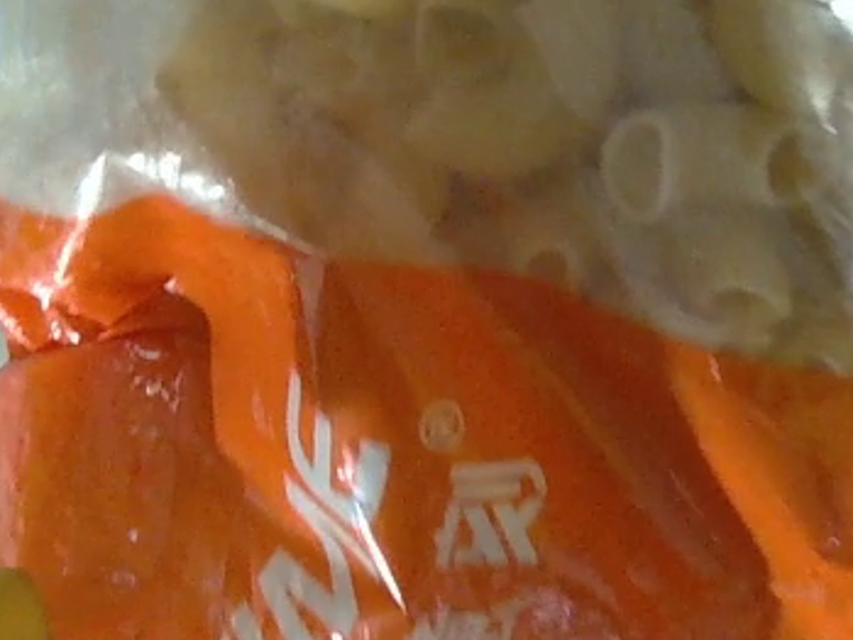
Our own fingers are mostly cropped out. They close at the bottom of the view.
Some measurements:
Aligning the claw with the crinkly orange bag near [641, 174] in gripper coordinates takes 1.0 centimeters to the right and 4.3 centimeters up.
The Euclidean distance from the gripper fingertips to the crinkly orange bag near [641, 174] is 4.5 centimeters.
